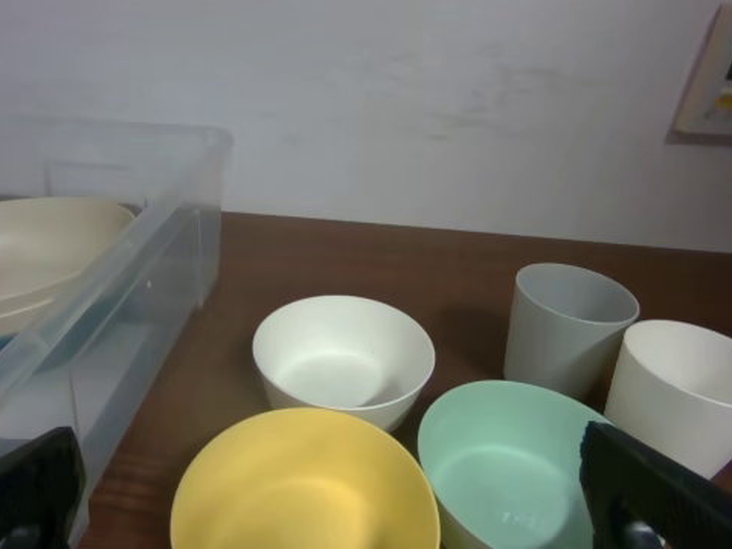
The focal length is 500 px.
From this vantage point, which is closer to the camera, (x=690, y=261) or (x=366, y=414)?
(x=366, y=414)

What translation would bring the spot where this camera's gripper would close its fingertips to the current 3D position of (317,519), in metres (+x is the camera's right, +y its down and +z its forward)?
(-0.017, 0.097, 0.169)

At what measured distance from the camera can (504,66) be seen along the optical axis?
535 millimetres

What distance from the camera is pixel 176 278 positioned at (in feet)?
1.104

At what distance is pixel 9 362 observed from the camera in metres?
0.159

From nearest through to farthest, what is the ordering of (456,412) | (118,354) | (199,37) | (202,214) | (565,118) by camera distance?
(118,354) → (456,412) → (202,214) → (199,37) → (565,118)

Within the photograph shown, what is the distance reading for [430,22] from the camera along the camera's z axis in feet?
1.690

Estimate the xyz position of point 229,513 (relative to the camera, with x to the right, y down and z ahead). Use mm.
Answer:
(-71, 124, 252)

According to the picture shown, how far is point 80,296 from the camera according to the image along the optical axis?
198 millimetres

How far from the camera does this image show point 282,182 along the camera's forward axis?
60.0 centimetres

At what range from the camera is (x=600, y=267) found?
572 mm

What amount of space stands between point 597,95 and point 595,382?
0.347 meters

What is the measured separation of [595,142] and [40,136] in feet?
1.879

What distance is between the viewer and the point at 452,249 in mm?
581

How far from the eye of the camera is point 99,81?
542 millimetres

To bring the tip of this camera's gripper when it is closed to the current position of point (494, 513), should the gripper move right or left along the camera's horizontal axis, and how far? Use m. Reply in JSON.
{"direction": "right", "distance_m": 0.080}

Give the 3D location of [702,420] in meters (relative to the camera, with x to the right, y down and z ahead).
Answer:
(0.167, 0.073, 0.263)

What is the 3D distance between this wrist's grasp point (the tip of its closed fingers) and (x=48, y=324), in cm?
14.2

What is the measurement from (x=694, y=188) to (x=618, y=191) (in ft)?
0.270

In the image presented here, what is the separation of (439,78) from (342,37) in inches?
4.47

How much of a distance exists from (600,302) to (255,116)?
0.406 meters

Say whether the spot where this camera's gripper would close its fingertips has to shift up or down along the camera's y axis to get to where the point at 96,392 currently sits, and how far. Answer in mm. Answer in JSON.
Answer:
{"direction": "down", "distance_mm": 26}

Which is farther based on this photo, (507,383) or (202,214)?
(202,214)

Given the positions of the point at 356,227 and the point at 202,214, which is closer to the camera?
the point at 202,214

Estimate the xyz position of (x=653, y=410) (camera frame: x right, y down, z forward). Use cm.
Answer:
(15.3, 7.3, 27.9)

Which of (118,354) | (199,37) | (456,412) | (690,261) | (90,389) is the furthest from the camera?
(690,261)

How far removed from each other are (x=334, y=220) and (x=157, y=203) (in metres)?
0.352
